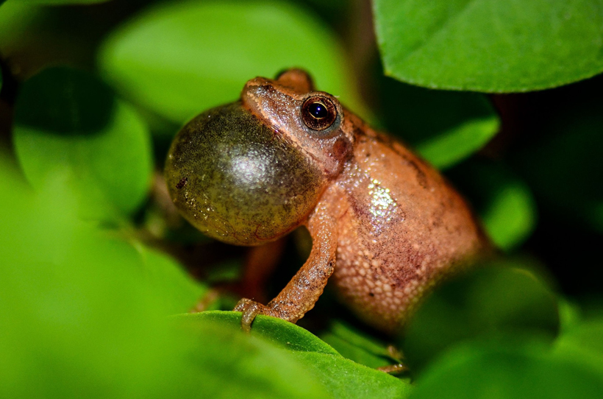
How wide is the large dark green leaf located at <82, 141> from the gripper's point of view? -> ~1.2cm
